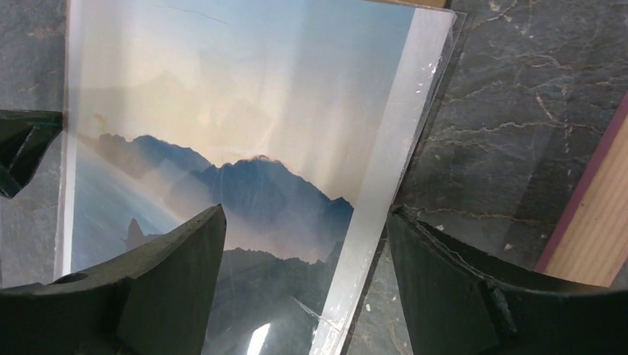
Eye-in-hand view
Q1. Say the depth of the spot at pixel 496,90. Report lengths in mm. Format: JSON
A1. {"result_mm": 132}

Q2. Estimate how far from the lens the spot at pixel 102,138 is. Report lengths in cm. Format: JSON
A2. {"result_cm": 28.0}

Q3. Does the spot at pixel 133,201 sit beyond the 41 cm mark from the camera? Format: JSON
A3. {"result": false}

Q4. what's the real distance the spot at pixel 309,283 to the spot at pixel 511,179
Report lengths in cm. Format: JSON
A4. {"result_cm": 11.0}

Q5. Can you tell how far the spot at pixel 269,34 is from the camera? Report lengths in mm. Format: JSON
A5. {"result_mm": 180}

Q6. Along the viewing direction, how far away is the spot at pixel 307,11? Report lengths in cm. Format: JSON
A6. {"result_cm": 16.7}

